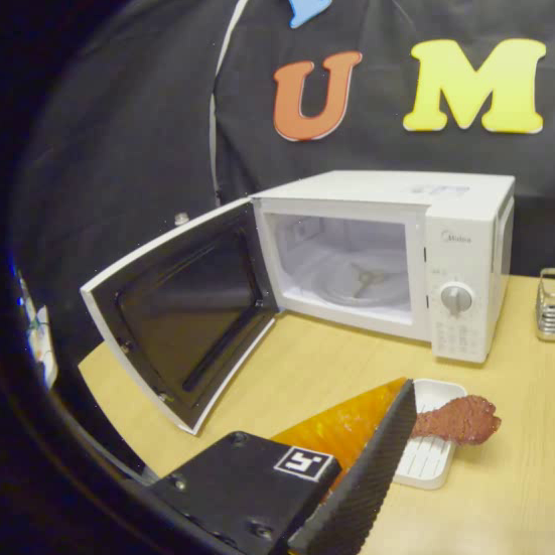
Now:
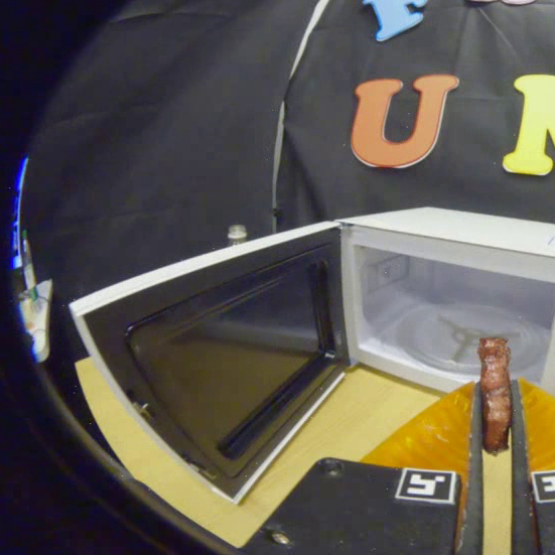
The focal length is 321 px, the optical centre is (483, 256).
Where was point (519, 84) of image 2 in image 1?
[415, 51]
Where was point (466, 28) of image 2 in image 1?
[370, 6]
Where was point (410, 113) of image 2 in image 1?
[321, 89]
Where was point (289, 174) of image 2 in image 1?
[225, 159]
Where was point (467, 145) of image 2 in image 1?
[373, 111]
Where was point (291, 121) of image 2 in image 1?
[221, 111]
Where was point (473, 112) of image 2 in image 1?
[377, 81]
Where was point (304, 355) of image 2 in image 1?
[240, 306]
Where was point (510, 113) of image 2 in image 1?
[408, 78]
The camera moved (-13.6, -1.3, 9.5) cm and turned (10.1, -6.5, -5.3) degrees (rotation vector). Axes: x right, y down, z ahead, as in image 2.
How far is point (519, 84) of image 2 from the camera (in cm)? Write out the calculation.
Same point in image 1: (415, 51)
Lens distortion: too large to triangulate
Depth ≈ 68.8 cm
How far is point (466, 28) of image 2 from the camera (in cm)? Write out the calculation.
Same point in image 1: (370, 6)
Lens distortion: too large to triangulate
Depth ≈ 66.7 cm
